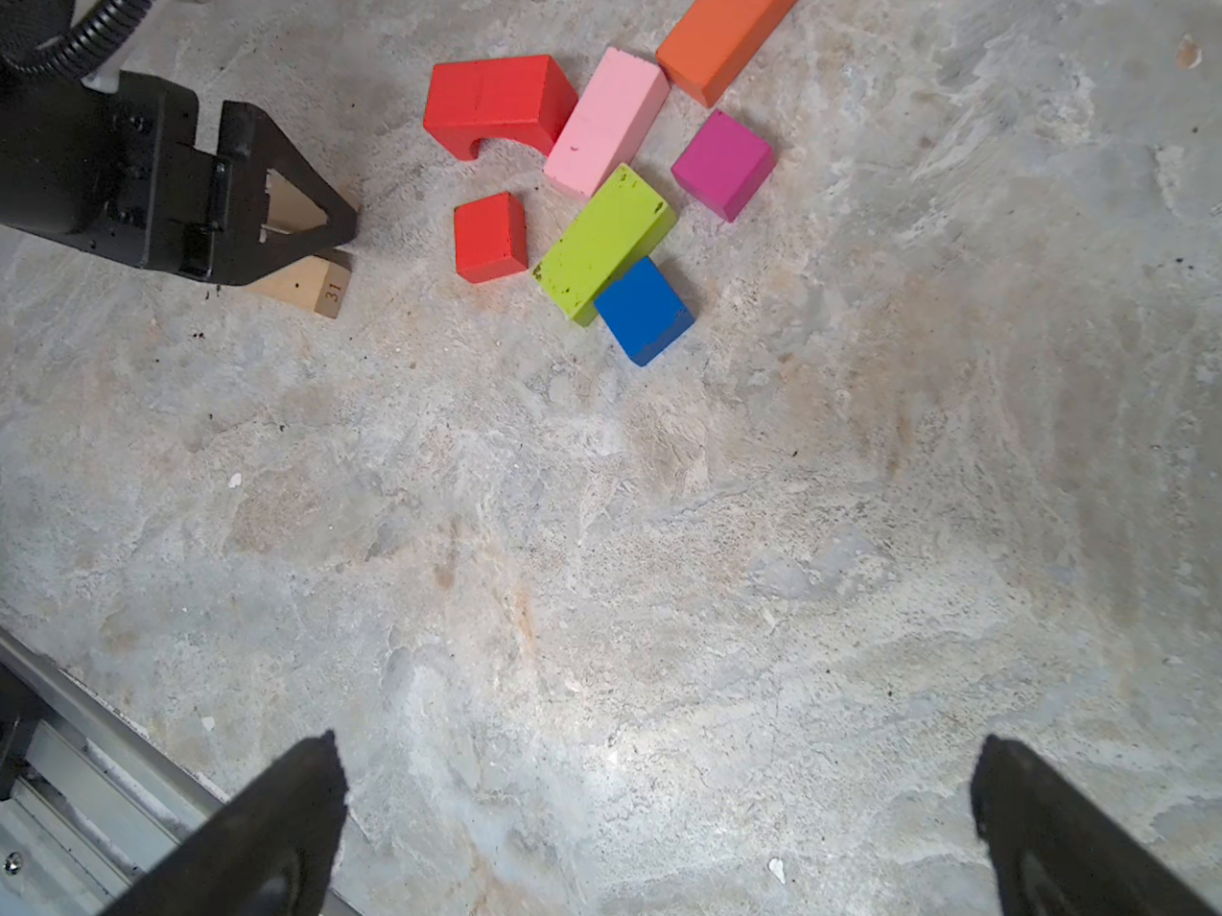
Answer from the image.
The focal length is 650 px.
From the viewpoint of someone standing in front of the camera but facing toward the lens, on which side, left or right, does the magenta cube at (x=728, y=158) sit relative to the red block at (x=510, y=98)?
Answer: Left.
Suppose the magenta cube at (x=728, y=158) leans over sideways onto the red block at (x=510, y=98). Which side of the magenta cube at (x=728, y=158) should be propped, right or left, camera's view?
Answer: Left.
